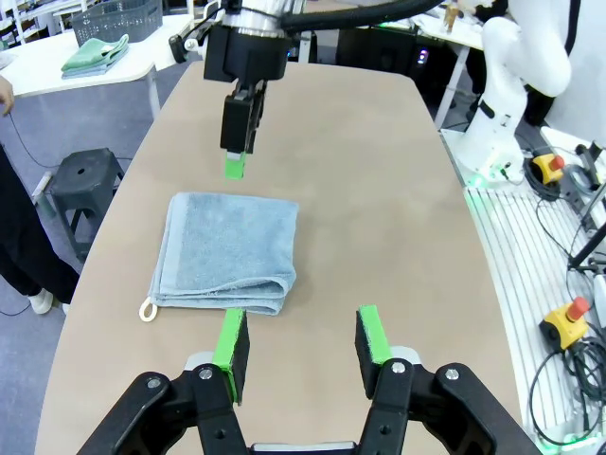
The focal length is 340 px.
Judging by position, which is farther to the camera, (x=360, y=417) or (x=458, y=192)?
(x=458, y=192)

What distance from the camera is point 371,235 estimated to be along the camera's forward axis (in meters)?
0.495

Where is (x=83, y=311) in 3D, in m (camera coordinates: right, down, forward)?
(-0.286, 0.102, 0.382)

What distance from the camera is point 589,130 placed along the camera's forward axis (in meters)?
2.064

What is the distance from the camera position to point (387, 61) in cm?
169.6

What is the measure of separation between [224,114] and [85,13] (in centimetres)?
106.2

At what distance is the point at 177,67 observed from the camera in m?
2.632

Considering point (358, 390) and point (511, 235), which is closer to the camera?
point (358, 390)

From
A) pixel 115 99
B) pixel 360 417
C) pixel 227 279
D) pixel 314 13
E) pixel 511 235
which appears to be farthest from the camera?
pixel 115 99

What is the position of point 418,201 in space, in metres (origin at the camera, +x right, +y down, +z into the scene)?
(0.196, -0.054, 0.549)

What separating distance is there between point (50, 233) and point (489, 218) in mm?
1938

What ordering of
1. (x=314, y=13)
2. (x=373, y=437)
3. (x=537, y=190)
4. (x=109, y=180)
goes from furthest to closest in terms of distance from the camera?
(x=109, y=180)
(x=537, y=190)
(x=314, y=13)
(x=373, y=437)

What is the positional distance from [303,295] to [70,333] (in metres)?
0.312

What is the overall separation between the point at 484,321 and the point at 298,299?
259 millimetres

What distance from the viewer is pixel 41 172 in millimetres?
1776

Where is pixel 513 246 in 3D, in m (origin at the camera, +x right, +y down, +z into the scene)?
(0.491, 0.030, 0.691)

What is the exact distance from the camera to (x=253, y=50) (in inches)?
12.57

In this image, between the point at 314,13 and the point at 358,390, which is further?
the point at 358,390

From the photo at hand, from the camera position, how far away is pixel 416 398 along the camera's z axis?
0.093 meters

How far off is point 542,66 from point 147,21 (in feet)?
3.808

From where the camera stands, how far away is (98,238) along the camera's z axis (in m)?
0.455

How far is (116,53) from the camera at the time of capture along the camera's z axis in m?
0.846

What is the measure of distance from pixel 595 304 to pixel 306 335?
0.736 meters
